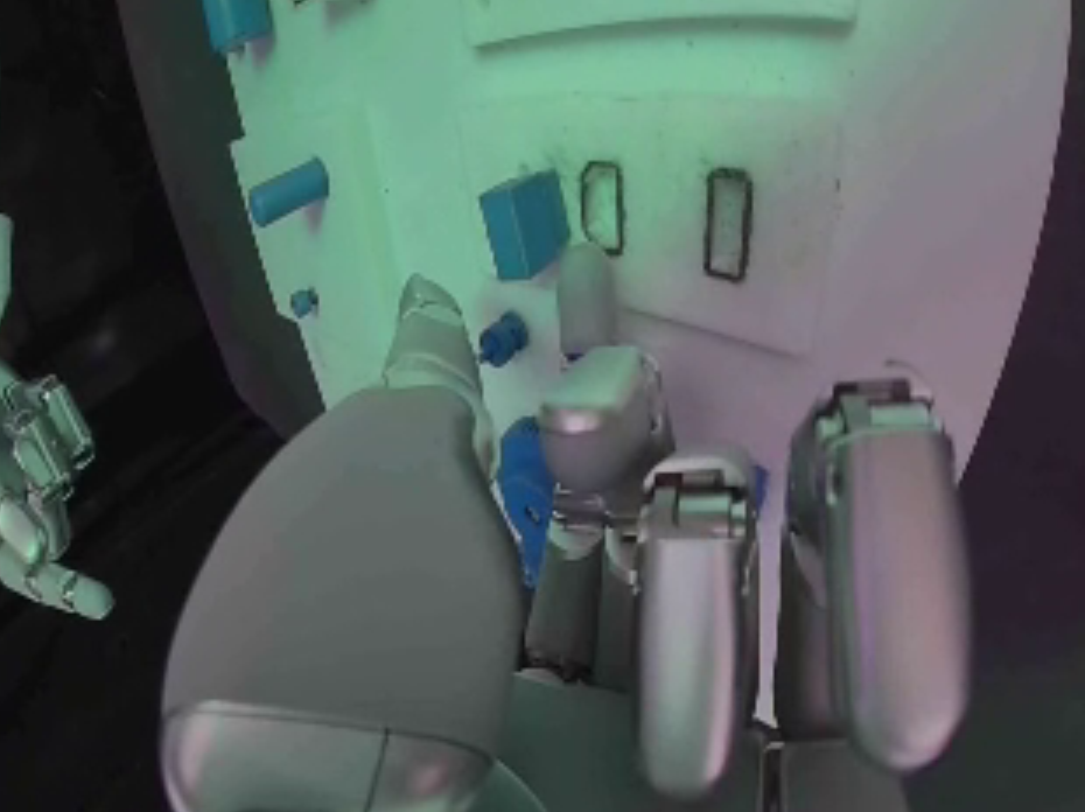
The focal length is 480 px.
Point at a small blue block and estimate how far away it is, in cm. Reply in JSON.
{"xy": [523, 218], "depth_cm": 13.8}
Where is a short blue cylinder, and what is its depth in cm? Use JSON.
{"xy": [309, 183], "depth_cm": 20.7}
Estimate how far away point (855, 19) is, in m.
0.08
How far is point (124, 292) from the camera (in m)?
0.84
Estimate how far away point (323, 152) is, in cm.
20.9
